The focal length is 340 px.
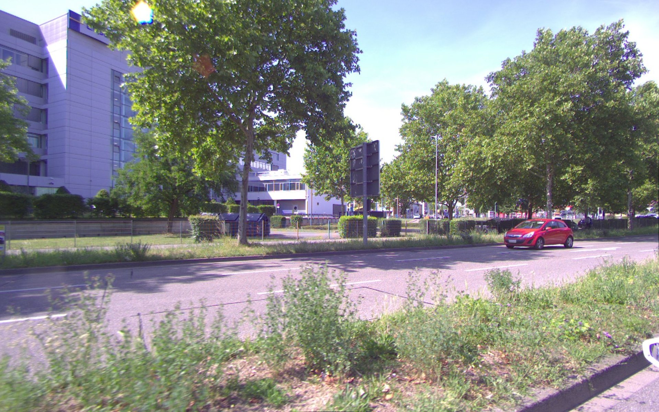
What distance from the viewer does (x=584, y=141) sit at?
23.9m

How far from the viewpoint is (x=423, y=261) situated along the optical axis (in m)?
11.1

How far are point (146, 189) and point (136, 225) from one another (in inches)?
263

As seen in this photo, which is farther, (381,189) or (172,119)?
(381,189)

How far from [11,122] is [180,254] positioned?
26.6m

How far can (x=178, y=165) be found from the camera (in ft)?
82.3

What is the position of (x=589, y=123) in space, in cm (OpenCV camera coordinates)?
(1796, -570, 2358)

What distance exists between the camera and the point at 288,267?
9.78 m

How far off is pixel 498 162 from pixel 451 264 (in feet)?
62.4

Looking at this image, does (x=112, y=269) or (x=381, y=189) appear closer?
(x=112, y=269)

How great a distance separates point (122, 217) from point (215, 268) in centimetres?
2453

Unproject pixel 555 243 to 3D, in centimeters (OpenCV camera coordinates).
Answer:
(1217, 185, 1841)

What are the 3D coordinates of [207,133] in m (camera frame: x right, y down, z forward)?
(-6.13, -3.55, 16.60)

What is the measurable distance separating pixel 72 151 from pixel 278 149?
153ft

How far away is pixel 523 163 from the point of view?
26.9 metres

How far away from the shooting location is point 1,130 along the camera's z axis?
83.5ft

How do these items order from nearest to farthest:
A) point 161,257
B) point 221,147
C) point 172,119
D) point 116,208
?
point 161,257 → point 172,119 → point 221,147 → point 116,208

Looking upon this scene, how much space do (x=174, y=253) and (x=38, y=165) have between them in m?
56.2

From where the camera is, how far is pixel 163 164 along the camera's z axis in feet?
82.8

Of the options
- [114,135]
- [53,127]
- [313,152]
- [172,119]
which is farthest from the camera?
[114,135]

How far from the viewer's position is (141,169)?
82.2ft

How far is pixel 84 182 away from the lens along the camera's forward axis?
166 ft

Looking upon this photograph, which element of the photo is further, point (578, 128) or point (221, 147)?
point (578, 128)
